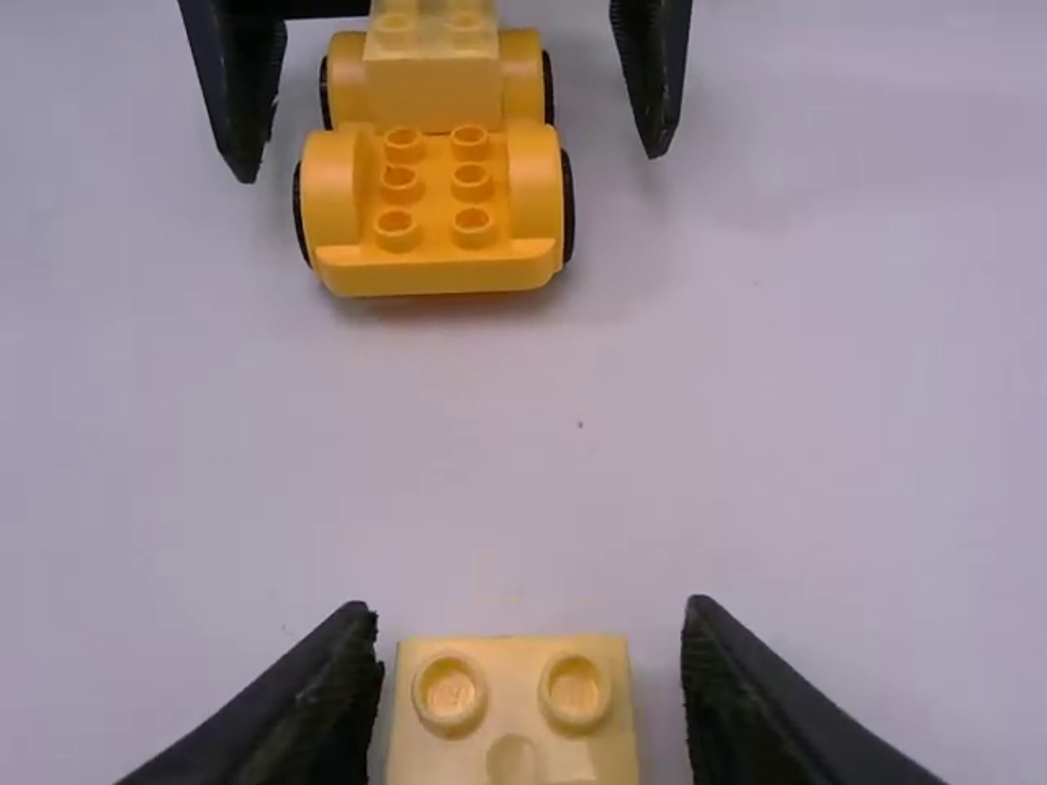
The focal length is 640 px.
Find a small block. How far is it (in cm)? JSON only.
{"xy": [511, 705], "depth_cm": 8.2}
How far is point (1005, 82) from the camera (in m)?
0.222
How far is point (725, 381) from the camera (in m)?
0.140
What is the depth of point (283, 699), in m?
0.065
